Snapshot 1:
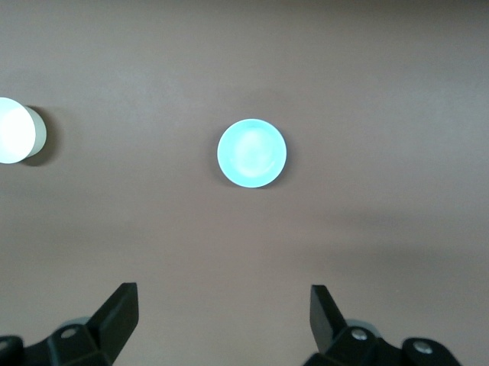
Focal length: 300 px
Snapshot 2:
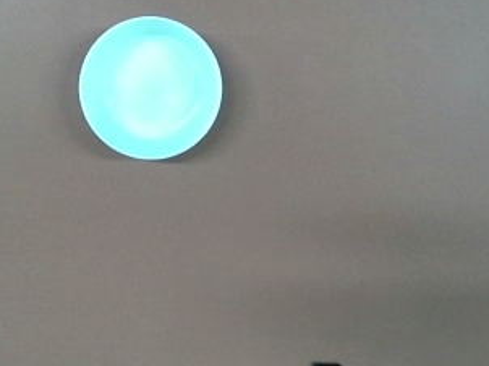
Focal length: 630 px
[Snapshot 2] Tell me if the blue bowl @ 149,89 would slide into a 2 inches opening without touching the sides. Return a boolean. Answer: false
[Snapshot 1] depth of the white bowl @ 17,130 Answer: 21.8 inches.
